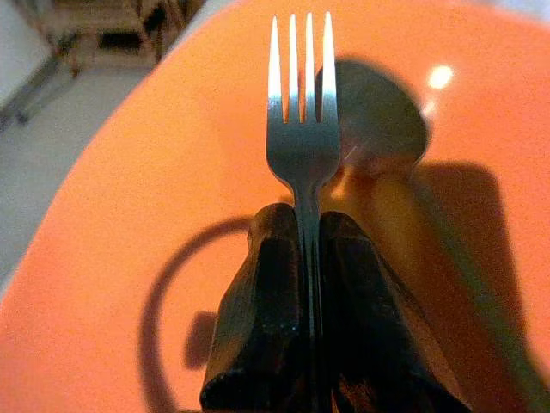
If I'm looking through this camera, how far away is the surface at (x=306, y=200) (cm)? A rough figure will do. Answer in JSON.
Answer:
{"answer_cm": 10}
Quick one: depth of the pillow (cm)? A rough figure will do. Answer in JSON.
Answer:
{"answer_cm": null}
